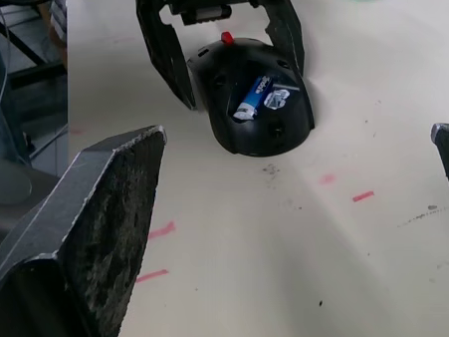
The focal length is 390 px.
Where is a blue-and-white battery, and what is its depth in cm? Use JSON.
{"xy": [247, 110], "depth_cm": 21.6}
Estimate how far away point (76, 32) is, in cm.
34.9
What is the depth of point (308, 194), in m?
0.200
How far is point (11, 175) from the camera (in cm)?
37.8
